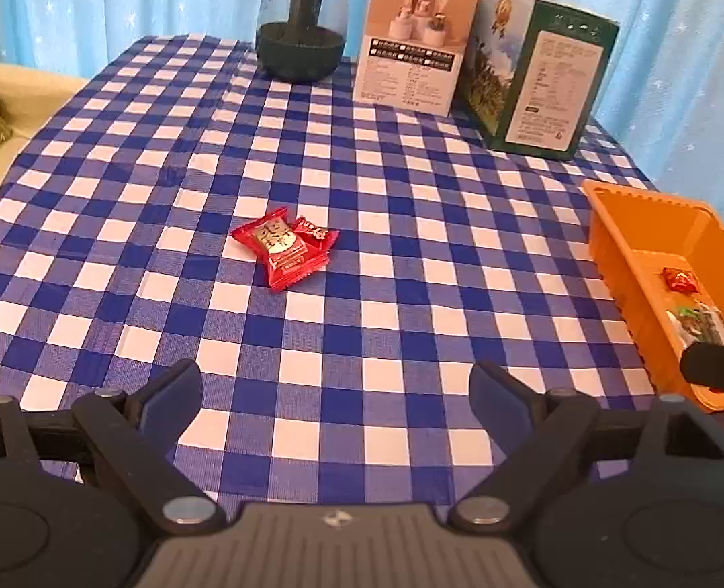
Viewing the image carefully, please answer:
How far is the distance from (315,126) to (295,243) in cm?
24.1

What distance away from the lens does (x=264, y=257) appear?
14.85 inches

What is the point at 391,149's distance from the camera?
0.550 meters

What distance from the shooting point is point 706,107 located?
0.772 meters

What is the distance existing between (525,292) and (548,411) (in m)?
0.349

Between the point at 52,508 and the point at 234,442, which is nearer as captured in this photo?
the point at 52,508

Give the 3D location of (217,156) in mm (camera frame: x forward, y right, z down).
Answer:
(475, -145, -136)

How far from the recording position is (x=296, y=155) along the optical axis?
1.659 ft

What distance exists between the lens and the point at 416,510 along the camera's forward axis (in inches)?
2.51

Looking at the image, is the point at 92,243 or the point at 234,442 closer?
the point at 234,442

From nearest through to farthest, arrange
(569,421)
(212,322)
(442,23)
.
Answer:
1. (569,421)
2. (212,322)
3. (442,23)

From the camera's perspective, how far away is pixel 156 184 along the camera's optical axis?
17.00 inches

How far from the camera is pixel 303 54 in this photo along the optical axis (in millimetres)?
606

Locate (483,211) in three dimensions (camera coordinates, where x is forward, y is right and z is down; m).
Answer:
(0.499, 0.125, -0.083)

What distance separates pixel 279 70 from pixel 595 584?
682 mm

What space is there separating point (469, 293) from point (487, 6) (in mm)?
417

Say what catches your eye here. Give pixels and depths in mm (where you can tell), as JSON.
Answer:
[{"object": "white box", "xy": [414, 39], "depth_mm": 572}, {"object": "green box", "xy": [542, 79], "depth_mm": 531}, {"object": "dark glass jar", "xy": [301, 22]}, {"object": "orange tray", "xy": [612, 250], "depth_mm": 427}, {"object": "checked tablecloth", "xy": [384, 344], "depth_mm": 362}]

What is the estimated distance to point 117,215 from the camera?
39.5 centimetres
